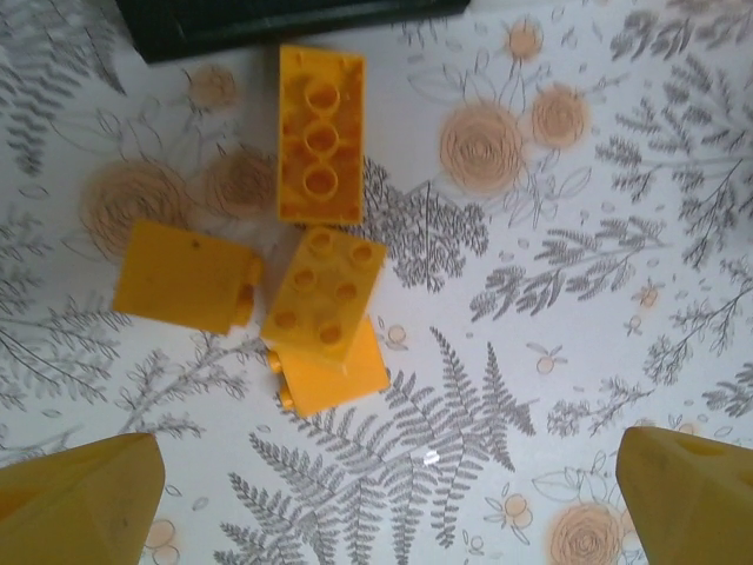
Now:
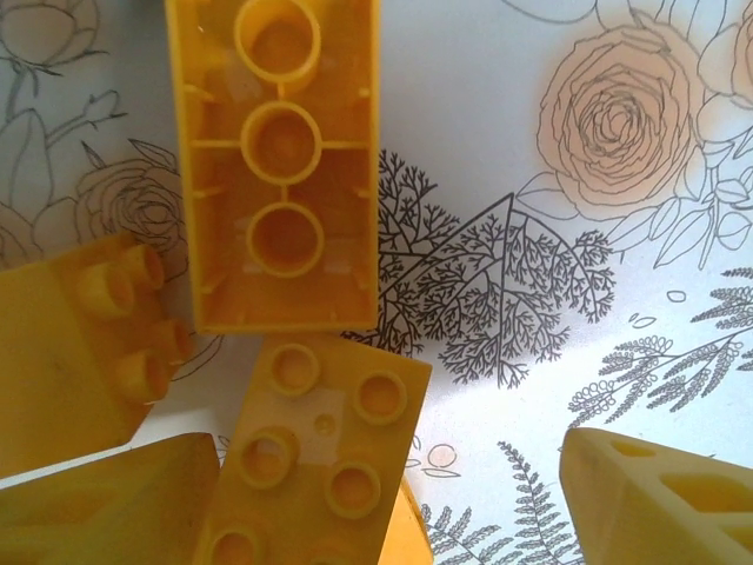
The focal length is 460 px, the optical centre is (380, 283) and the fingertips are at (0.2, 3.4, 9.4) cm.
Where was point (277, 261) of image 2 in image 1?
[316, 192]
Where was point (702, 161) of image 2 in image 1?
[526, 172]
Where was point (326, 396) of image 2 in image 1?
[335, 256]
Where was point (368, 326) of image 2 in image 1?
[358, 223]
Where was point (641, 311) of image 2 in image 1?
[505, 250]
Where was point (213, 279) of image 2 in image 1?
[286, 197]
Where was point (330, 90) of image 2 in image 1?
[342, 120]
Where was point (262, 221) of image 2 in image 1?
[310, 172]
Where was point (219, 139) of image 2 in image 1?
[292, 137]
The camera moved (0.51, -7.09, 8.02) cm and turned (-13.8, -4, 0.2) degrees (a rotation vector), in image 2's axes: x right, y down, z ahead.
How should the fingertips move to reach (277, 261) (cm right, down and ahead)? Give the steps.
In image 1: (316, 192)
Lens distortion: small
With the camera's turn undone = (316, 192) rotated by (13.8, 4, -0.2) degrees = (344, 70)
Parallax in y = 70 − 261 = -191 px
Pixels from centre = 70 − 283 = -213 px
Depth = (focal length × move down − pixels from centre × move ahead) / parallax = (460 × (-7.09) − (-213) × 8.02) / (-191) = (-3261.4 − (-1708.26)) / (-191) = -1553.14 / (-191) = 8.1 cm
Right of the camera = (x − centre x) × depth / focal length = (277 − 380) × 8.1 / 460 = -1.8 cm
Down from the camera = (y − centre y) × depth / focal length = (261 − 283) × 8.1 / 460 = -0.4 cm
From the fingertips = (right, down, depth) − fingertips = (-1.8, -0.4, 8.1) − (0.2, 3.4, 9.4) = (-2.0, -3.8, -1.3) cm
If I closed now, would that point be between the fingertips? no
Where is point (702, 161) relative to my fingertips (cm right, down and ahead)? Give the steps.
In image 1: (526, 172)
Lens distortion: small
With the camera's turn undone = (526, 172) rotated by (13.8, 4, -0.2) degrees = (578, 39)
Parallax in x = 578 − 702 = -124 px
Pixels from centre = 578 − 380 = 198 px
Depth = (focal length × move right − pixels from centre × move ahead) / parallax = (460 × 0.51 − 198 × 8.02) / (-124) = (234.6 − 1587.96) / (-124) = -1353.36 / (-124) = 10.9 cm
Right of the camera = (x − centre x) × depth / focal length = (702 − 380) × 10.9 / 460 = 7.6 cm
Down from the camera = (y − centre y) × depth / focal length = (161 − 283) × 10.9 / 460 = -2.9 cm
From the fingertips = (right, down, depth) − fingertips = (7.6, -2.9, 10.9) − (0.2, 3.4, 9.4) = (7.4, -6.3, 1.5) cm
If I closed now, would that point be between the fingertips? no
